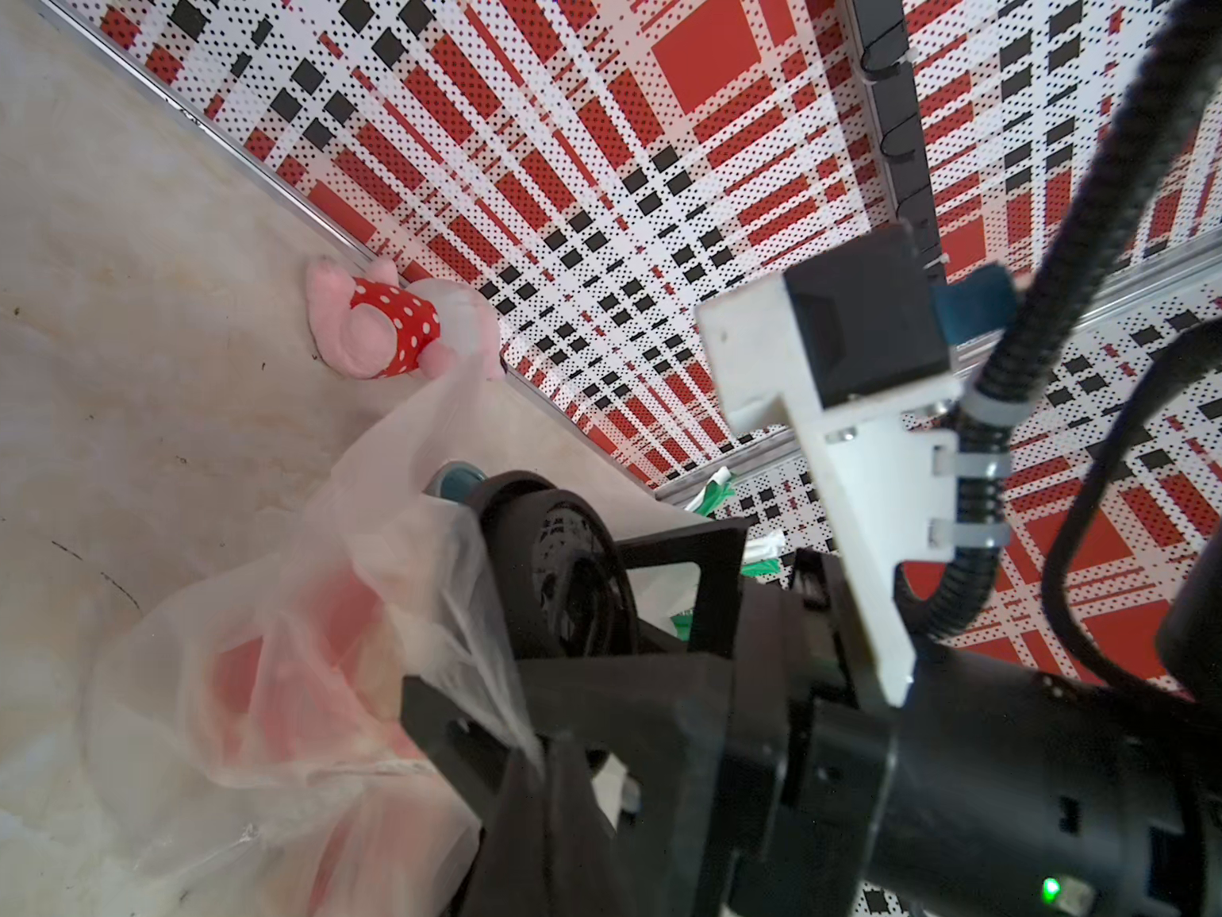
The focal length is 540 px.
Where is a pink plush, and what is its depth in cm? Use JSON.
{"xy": [383, 332], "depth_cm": 38.4}
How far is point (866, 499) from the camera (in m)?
0.109
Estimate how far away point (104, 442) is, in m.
0.280
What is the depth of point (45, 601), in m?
0.238
